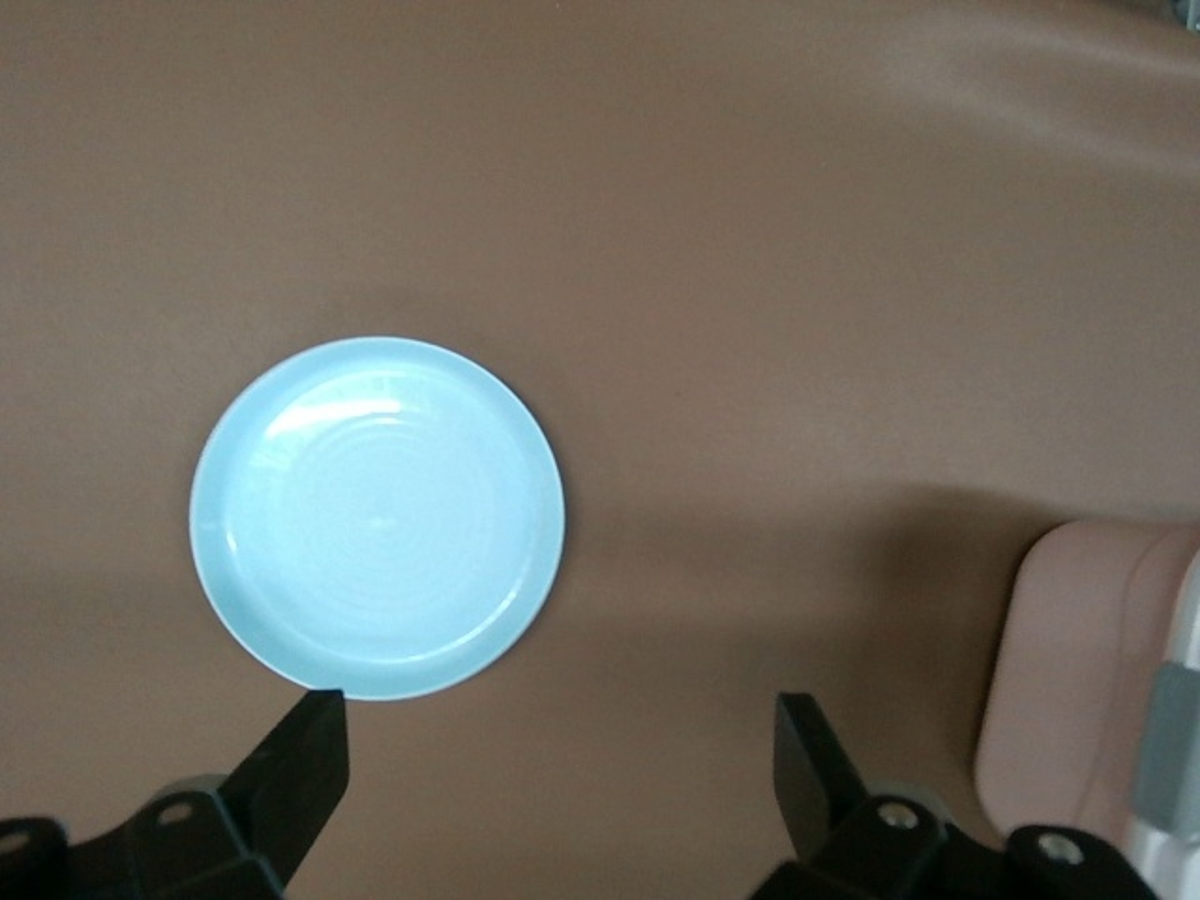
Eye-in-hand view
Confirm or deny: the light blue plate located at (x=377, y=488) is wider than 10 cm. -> Yes.
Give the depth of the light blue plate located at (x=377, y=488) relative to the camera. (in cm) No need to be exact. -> 38
